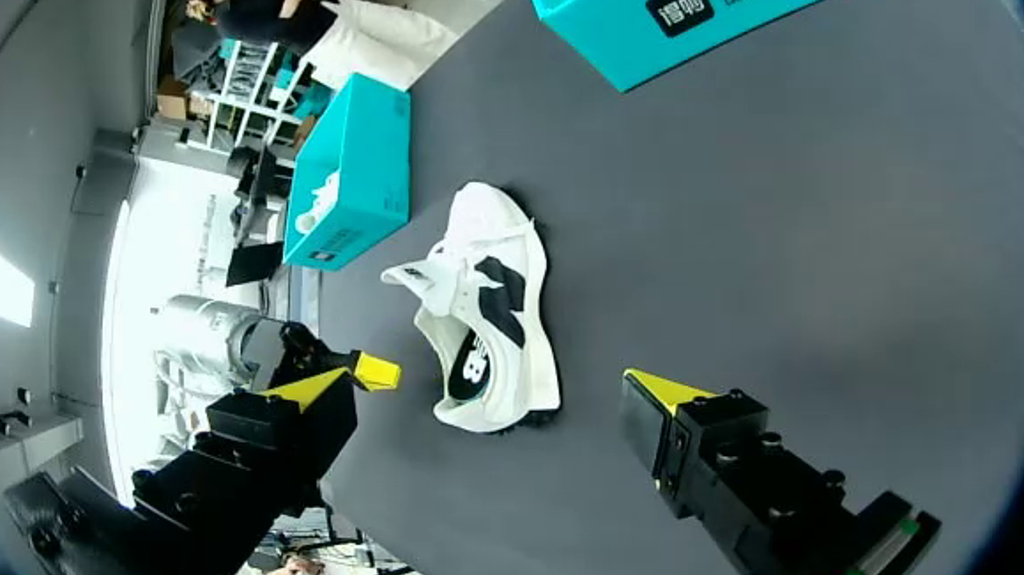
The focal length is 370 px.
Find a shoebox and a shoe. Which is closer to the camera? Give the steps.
Shoebox: pixel (361, 140), depth ≈ 61.7 cm
Shoe: pixel (480, 282), depth ≈ 37.0 cm
Compare the depths: 37.0 < 61.7
Answer: shoe
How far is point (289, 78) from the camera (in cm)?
313.1
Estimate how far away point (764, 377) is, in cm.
22.2
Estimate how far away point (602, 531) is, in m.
0.284
